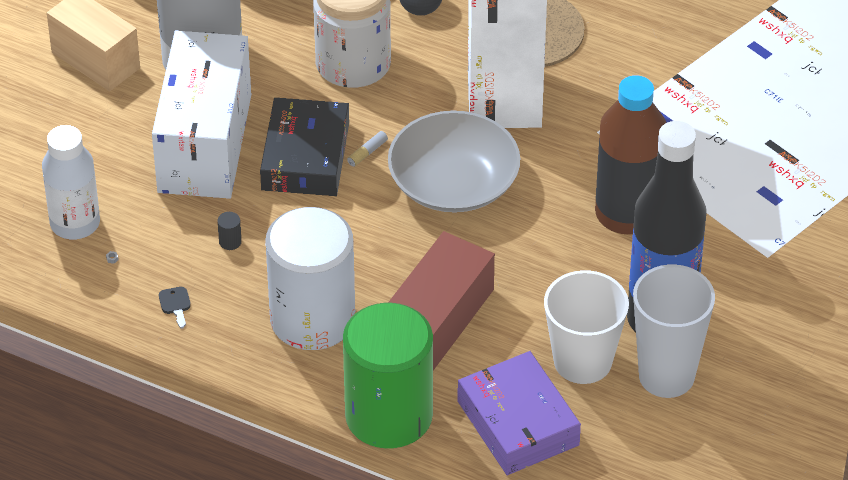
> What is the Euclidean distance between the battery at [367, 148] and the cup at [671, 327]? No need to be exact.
0.4 m.
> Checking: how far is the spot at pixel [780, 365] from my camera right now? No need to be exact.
2.7 m.
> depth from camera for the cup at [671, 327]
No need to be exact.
2.6 m.
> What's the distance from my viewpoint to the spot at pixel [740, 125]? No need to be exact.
2.9 m.
